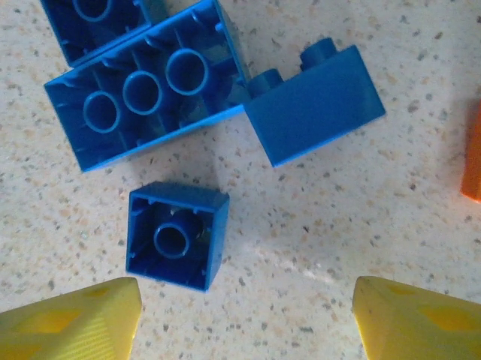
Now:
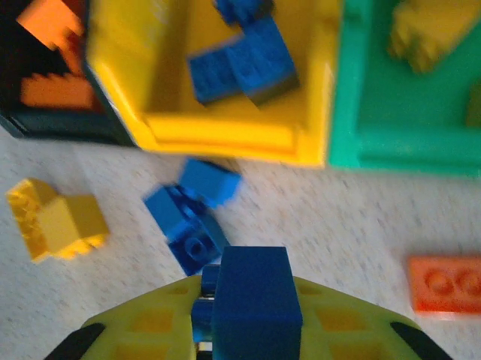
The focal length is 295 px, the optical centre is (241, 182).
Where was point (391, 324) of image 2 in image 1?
on the gripper
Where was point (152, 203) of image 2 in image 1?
out of view
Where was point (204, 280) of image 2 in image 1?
on the gripper
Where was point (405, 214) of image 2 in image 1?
out of view
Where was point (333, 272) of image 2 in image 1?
hidden
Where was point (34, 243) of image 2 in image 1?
out of view
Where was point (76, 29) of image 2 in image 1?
out of view
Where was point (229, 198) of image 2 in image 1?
out of view
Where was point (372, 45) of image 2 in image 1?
out of view
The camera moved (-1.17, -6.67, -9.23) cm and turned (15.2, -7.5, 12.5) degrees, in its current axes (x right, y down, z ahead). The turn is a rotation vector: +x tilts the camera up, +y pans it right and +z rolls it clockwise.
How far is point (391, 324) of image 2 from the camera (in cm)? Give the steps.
Same point in image 1: it moves with the camera, so can't triangulate
Depth ≈ 6.1 cm
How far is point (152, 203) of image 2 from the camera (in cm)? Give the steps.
Same point in image 1: out of view, so can't triangulate
Depth ≈ 19.6 cm
